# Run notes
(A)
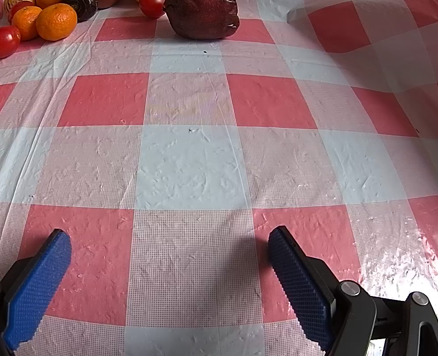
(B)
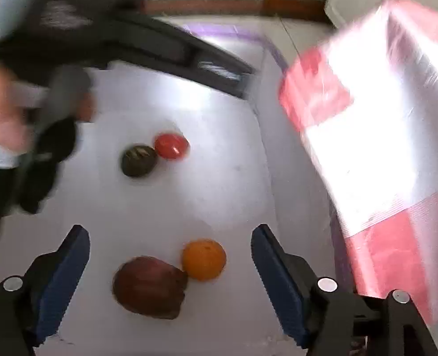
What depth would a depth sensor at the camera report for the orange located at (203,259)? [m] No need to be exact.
around 0.26 m
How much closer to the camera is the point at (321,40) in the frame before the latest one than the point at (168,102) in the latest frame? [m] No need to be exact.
0.11 m
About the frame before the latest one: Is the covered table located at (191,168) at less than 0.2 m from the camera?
yes
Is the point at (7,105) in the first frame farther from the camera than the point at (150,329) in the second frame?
no
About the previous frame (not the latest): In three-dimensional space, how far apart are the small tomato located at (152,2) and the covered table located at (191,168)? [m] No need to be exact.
around 0.19 m
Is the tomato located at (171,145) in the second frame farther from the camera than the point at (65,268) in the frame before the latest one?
yes
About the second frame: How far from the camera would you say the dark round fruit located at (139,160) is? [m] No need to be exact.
around 0.31 m
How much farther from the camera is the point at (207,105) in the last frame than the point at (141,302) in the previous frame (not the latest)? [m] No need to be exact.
0.26 m
